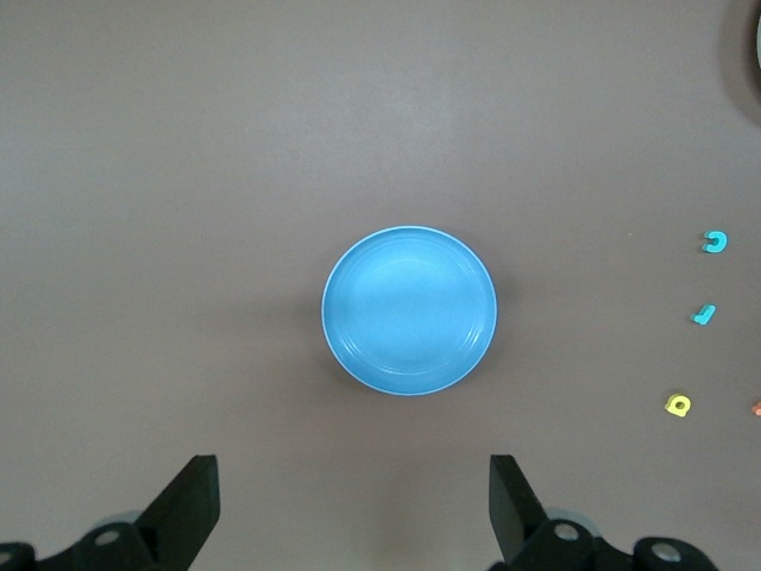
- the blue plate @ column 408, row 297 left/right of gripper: right
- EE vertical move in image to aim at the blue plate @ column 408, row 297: up
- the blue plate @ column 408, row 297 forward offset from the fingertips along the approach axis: 37.3 cm
